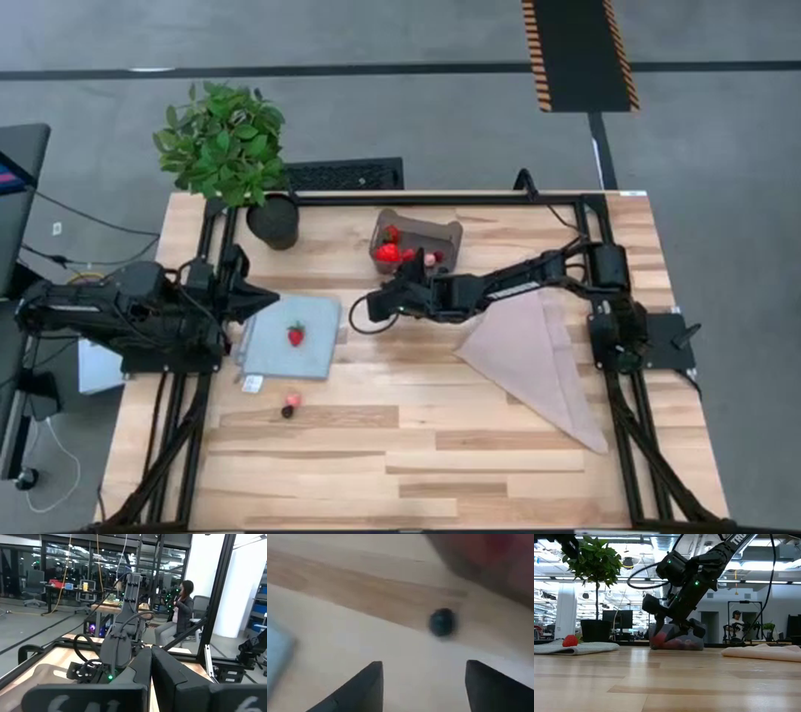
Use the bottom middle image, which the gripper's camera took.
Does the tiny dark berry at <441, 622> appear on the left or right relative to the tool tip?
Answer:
Right
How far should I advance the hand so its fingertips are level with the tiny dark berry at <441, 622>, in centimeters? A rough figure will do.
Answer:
5 centimeters
